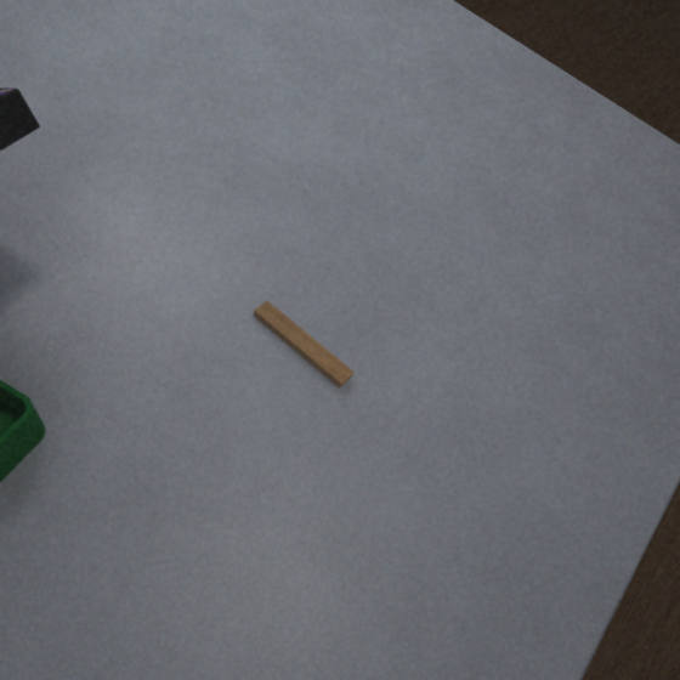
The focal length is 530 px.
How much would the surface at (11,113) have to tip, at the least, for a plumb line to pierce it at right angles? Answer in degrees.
65
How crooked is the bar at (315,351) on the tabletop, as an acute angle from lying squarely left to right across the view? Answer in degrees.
39
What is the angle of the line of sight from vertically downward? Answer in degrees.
36
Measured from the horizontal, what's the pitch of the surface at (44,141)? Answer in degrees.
0
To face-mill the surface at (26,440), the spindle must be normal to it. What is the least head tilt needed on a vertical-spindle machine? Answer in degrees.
90
